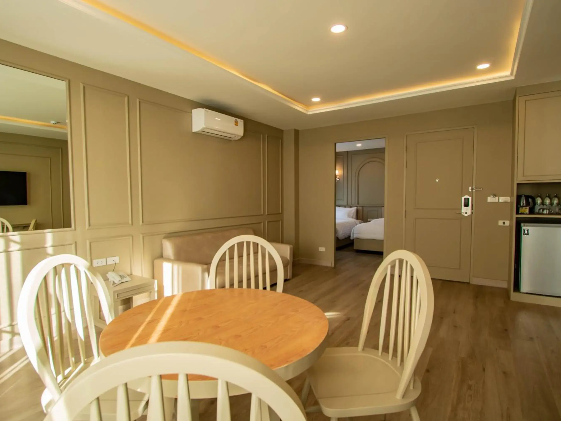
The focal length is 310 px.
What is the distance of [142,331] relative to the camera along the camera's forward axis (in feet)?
3.93

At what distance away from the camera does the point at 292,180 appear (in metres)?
5.70

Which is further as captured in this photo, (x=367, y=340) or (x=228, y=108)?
(x=228, y=108)

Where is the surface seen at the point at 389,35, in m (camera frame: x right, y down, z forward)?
(0.90, -1.44, 2.64)

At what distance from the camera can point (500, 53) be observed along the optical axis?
3049mm

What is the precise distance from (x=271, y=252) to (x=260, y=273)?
0.51 feet

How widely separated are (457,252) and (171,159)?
4088 millimetres

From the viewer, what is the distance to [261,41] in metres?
2.71

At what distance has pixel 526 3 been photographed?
2189mm

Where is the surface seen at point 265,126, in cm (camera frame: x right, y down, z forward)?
(-25, -140, 526)

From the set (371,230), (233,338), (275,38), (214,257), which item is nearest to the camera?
(233,338)

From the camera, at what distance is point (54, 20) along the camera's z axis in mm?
2124

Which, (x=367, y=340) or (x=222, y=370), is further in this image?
(x=367, y=340)

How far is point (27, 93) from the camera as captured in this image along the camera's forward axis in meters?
2.58

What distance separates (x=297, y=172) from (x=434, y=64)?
2972mm

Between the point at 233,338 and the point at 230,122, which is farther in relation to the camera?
the point at 230,122

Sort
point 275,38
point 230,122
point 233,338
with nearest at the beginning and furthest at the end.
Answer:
1. point 233,338
2. point 275,38
3. point 230,122

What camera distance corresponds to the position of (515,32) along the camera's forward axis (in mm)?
2669

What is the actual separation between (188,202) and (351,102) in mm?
2604

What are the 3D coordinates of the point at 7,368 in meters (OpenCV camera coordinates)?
(-1.99, 1.15, 2.22)

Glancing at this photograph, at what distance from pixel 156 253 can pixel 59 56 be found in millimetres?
2090

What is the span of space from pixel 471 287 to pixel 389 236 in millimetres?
1268

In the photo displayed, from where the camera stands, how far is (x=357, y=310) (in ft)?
11.2
